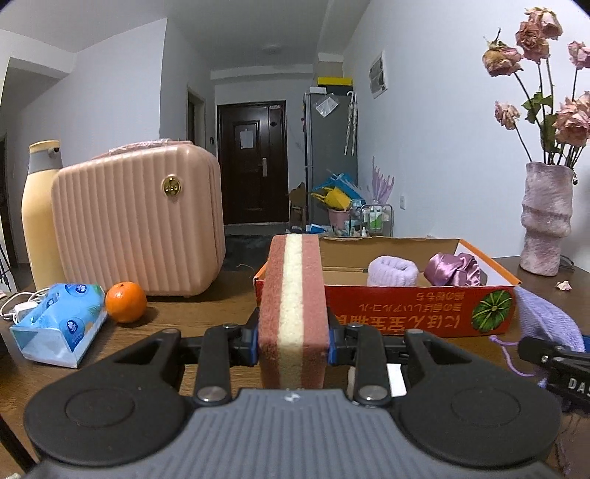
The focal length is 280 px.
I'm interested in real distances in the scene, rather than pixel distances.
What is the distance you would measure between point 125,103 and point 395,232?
2795 mm

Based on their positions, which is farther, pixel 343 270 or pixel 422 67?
pixel 422 67

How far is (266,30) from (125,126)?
6.620ft

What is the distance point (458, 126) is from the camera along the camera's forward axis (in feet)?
3.344

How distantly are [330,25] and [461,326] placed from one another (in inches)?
128.53

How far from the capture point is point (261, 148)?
447.2 cm

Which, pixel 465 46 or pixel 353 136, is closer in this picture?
pixel 465 46

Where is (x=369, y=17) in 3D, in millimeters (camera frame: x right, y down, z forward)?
(701, -2105, 1810)

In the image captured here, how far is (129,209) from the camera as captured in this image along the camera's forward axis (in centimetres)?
35.6

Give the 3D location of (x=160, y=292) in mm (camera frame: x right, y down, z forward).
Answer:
(-209, 72, 394)

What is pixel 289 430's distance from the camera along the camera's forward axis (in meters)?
0.048

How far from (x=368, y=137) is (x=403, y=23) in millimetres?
1238

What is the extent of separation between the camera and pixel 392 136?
1.847 m

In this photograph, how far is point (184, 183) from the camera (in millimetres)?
354

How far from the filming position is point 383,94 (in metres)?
1.885

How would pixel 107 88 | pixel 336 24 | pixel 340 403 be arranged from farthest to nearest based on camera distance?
pixel 336 24
pixel 107 88
pixel 340 403

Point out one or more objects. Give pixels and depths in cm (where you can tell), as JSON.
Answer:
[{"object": "pink ribbed case", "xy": [141, 217], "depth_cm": 36.0}, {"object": "tissue pack", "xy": [60, 325]}, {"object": "pink sponge", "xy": [292, 313], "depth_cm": 12.2}, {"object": "yellow bottle", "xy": [38, 214]}, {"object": "open orange cardboard box", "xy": [416, 313], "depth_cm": 28.1}]

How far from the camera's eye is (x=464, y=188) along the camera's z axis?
1.056 m
